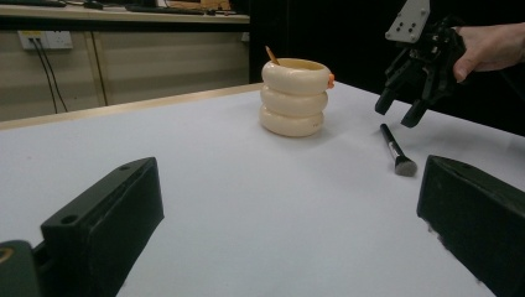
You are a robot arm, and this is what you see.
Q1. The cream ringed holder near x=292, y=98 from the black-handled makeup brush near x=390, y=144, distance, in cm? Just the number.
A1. 15.9

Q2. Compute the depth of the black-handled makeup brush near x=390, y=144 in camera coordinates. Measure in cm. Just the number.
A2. 39.0

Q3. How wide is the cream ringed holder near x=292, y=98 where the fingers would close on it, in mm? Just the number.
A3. 97

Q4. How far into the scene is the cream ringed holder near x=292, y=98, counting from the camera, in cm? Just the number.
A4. 37.0

